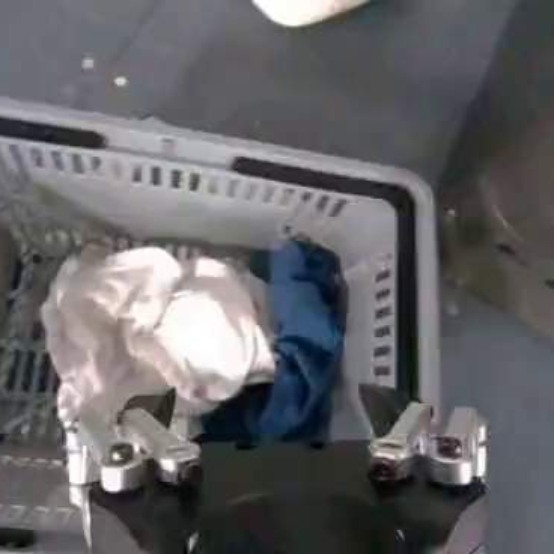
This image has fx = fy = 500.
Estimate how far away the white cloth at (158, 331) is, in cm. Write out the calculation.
Physical size ≈ 18.5 cm
Opposite edges: (47, 338), (260, 326)
Apparent size = sqrt((260 - 47)^2 + (338 - 326)^2) = 213 px
Distance = focal length * physical size / apparent size = 500 * 18.5 / 213 = 43.4 cm
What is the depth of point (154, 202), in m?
0.446
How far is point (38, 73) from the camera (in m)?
0.635
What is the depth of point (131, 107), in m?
0.638
